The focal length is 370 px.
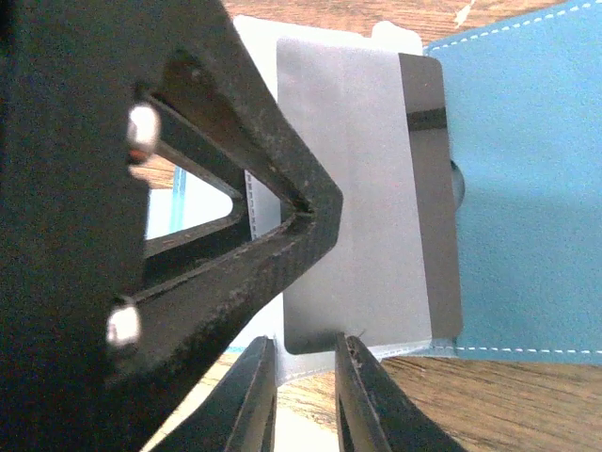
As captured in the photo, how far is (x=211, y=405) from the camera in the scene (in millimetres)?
60

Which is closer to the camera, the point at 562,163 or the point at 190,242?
the point at 190,242

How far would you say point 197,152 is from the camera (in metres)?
0.081

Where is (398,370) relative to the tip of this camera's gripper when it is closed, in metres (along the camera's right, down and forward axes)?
(0.030, 0.011, 0.021)

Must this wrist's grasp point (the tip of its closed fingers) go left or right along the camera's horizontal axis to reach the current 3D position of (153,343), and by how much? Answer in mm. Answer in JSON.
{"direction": "left", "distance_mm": 19}

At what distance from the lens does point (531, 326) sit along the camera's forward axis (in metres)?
0.103

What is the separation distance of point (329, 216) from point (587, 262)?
0.249ft

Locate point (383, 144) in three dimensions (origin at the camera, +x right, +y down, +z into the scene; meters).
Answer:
(0.024, -0.024, 0.106)

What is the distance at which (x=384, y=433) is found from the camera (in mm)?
54

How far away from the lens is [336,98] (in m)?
0.102

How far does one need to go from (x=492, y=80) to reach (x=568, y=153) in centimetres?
3.3

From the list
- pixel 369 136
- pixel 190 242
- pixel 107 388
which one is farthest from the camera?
pixel 369 136

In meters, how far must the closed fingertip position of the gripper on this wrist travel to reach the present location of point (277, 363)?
0.008

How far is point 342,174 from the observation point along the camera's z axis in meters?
0.100

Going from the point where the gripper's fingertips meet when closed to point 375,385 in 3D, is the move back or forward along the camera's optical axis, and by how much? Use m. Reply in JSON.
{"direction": "back", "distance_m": 0.028}

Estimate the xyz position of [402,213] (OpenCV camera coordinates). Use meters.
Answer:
(0.030, -0.004, 0.106)

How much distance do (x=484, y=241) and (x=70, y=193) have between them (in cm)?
11.1

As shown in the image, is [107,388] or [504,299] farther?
[504,299]

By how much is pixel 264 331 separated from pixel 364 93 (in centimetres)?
7.2

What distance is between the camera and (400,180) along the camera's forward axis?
10.7 cm

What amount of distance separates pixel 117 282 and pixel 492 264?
10.6 cm

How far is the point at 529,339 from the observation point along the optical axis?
10.3 centimetres

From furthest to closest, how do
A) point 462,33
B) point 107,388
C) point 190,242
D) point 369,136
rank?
point 462,33 → point 369,136 → point 190,242 → point 107,388

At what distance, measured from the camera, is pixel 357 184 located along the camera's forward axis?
0.101 metres

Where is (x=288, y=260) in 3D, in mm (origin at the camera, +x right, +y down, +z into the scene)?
(-2, 7, 72)

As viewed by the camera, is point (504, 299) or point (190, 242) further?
point (504, 299)
